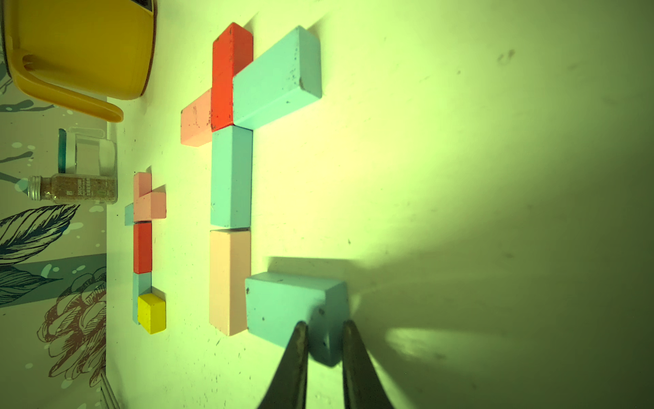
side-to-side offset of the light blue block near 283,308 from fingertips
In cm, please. left: 2.0 centimetres
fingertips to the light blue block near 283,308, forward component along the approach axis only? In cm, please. 1.3 centimetres
